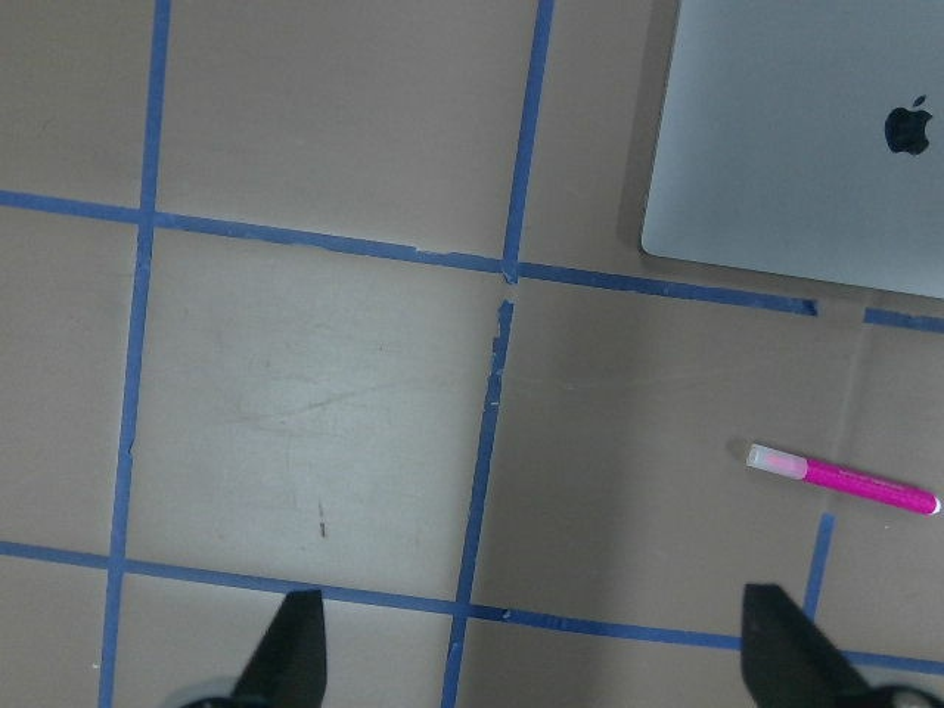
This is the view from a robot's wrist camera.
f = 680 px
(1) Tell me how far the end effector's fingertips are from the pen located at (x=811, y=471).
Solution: Approx. 36.5cm.
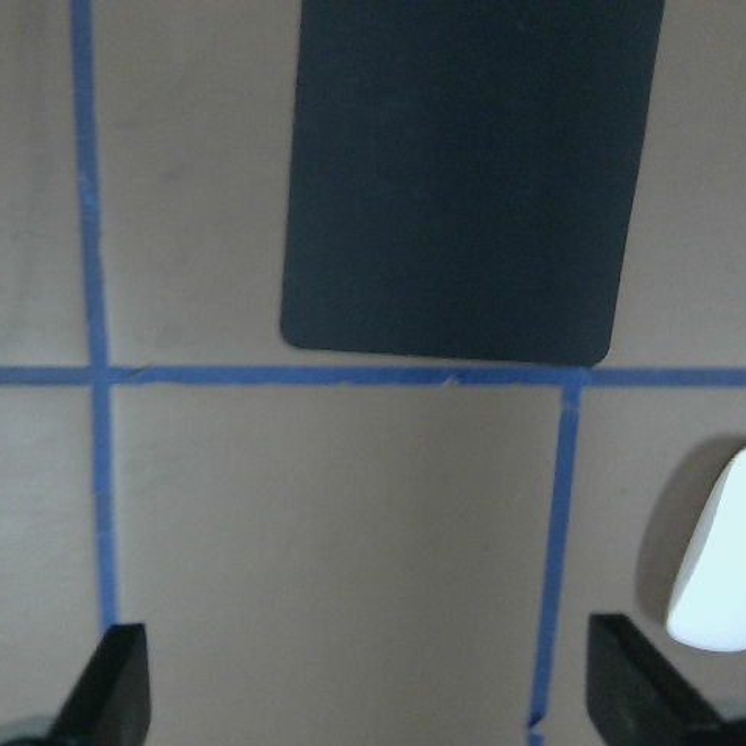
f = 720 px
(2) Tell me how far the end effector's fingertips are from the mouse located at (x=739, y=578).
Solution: Approx. 30.9cm.
